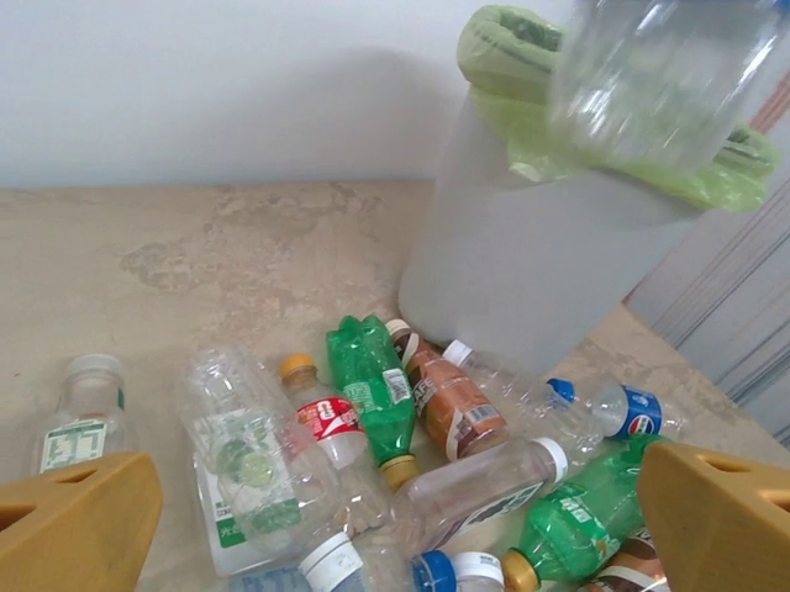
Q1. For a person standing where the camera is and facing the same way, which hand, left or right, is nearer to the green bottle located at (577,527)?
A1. right

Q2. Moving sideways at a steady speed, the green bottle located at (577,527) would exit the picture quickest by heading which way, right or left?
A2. right

